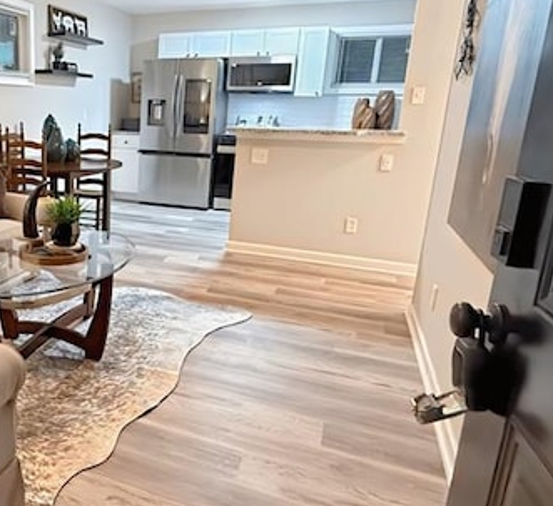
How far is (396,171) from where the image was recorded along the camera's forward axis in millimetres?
4096

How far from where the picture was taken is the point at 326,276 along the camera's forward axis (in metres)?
4.15

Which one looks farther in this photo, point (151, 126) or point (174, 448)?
point (151, 126)

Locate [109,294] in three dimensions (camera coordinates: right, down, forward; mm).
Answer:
(-811, 200, 2325)

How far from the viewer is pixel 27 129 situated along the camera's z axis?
4557mm

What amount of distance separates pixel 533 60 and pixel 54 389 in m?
2.12

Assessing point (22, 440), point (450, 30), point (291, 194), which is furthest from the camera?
point (291, 194)

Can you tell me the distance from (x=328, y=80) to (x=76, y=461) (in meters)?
5.14

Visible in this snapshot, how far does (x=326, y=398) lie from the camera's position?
241cm

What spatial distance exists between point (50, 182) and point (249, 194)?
1.79 meters

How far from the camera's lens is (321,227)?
14.2 feet

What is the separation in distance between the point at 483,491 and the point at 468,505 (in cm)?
7

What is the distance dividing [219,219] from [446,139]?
327 cm

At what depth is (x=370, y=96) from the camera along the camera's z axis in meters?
5.89

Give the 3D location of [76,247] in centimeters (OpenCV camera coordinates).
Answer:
(-94, -2, 223)

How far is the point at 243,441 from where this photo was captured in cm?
202

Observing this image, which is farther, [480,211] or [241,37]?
[241,37]

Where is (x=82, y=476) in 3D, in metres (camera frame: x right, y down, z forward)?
(-0.68, 0.78, 1.69)

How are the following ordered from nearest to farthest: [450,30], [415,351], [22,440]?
[22,440] → [415,351] → [450,30]

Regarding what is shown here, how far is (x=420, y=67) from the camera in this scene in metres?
3.77

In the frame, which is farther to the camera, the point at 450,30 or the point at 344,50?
the point at 344,50

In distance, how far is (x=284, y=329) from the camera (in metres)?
3.08

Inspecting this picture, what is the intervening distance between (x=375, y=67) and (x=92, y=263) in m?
4.58
